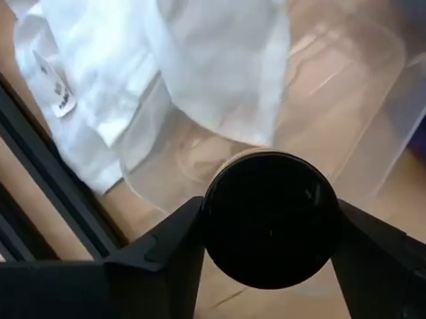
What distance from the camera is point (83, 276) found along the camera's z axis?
1.45 inches

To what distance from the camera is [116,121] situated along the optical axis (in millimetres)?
198

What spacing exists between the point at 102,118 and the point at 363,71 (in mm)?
198

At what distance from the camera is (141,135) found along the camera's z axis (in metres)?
0.210

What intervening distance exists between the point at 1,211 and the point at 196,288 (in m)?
0.213

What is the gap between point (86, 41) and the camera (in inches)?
7.41

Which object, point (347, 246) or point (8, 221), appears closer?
point (347, 246)

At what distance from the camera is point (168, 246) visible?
0.069 m

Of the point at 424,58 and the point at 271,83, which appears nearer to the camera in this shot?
the point at 271,83

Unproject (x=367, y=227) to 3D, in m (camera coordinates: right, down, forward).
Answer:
(0.042, 0.019, 0.075)

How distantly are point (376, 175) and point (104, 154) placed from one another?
21.4cm

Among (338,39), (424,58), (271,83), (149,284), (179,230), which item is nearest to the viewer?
(149,284)

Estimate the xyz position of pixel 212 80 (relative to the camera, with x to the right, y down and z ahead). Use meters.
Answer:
(0.000, -0.040, 0.145)

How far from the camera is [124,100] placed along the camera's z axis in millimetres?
190

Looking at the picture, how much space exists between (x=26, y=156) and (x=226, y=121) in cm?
17.3

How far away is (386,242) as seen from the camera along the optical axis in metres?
0.067

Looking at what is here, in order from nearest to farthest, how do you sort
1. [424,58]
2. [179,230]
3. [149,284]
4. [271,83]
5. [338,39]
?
1. [149,284]
2. [179,230]
3. [271,83]
4. [424,58]
5. [338,39]

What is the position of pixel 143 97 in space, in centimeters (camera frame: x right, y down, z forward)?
(-4.4, -3.9, 18.7)

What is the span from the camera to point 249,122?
15.2 cm

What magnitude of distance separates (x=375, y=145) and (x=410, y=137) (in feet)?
0.084

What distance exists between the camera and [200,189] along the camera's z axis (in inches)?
9.05

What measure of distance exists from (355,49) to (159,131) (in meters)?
0.165
